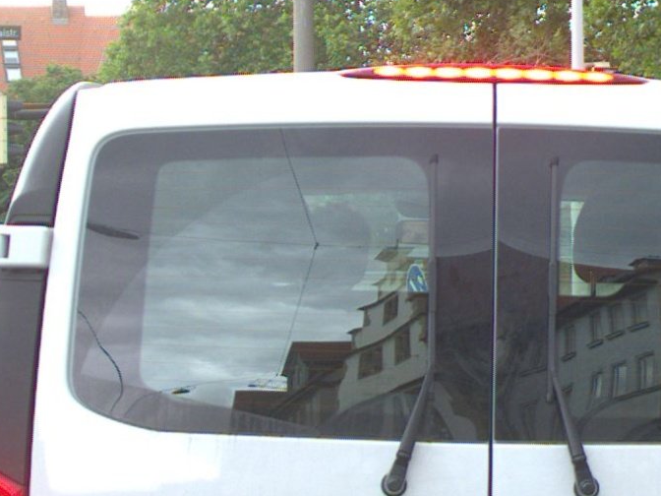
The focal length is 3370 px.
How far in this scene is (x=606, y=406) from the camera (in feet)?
17.9

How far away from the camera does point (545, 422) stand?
554cm

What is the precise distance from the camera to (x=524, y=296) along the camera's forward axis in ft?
17.8

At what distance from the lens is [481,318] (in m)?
5.42

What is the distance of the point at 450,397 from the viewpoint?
5421mm

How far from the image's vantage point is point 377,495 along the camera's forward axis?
542 cm

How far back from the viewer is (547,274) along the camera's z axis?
5.45 m
